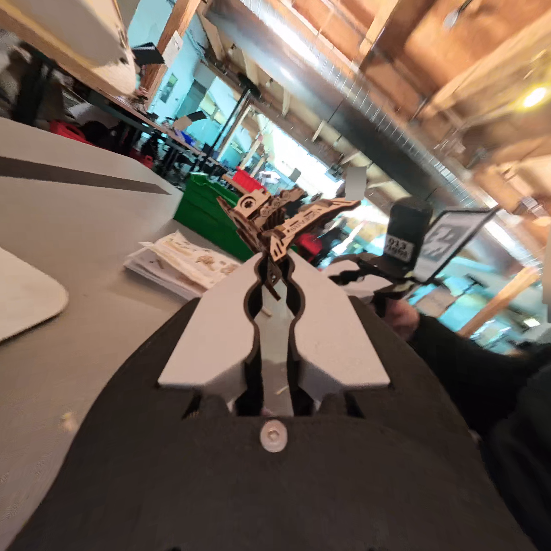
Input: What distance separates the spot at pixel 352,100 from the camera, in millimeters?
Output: 3391 mm.
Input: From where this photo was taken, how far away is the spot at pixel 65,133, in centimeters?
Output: 201.8 cm.
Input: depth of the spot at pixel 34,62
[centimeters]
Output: 144.7 cm.
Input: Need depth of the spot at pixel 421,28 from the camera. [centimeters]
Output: 277.7 cm.
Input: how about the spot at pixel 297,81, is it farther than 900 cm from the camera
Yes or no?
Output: No.
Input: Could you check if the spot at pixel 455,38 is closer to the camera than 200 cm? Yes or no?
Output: No.
